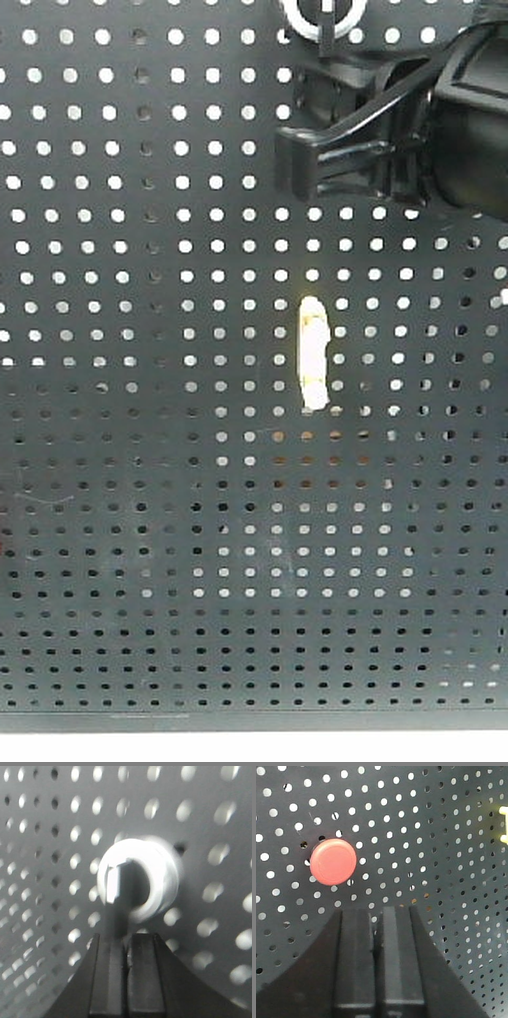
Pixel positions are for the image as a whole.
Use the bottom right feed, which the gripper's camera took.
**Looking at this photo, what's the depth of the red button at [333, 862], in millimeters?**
~256 millimeters

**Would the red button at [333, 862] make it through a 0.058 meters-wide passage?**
yes

